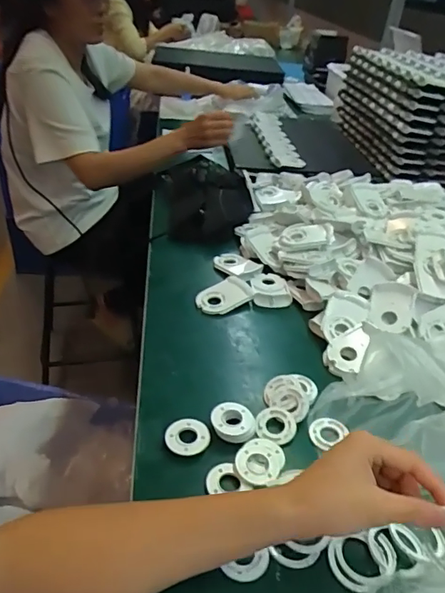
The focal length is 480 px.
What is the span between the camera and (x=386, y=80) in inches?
48.39

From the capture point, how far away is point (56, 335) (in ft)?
6.145

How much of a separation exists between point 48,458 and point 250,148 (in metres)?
0.947

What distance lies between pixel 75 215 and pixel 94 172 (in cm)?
24.1

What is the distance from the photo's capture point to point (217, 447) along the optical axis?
0.495m

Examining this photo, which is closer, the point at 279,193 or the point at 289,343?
the point at 289,343

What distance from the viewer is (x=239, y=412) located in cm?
52.2

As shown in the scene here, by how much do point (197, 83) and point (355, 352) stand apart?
3.671ft

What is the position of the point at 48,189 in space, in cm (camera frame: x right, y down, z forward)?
(-43.8, -26.9, 120.3)

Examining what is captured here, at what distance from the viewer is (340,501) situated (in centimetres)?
35.9

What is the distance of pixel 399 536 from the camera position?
1.422 feet

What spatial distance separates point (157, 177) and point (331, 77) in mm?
1424

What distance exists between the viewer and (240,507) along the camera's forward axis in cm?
36.8

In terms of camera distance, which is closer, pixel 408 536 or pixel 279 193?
pixel 408 536

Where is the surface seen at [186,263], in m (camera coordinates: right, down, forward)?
(-0.061, -0.057, 0.814)

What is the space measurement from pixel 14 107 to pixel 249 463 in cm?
97.6

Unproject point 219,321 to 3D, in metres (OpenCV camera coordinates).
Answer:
(-0.005, 0.035, 0.686)

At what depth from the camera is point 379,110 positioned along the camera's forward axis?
1.274 metres

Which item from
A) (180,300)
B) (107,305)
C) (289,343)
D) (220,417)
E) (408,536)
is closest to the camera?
(408,536)

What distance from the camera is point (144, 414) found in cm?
51.4

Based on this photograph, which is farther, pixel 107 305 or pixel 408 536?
pixel 107 305

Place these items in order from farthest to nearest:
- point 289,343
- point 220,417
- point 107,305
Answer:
point 107,305 > point 289,343 > point 220,417

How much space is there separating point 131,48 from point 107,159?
1.738m
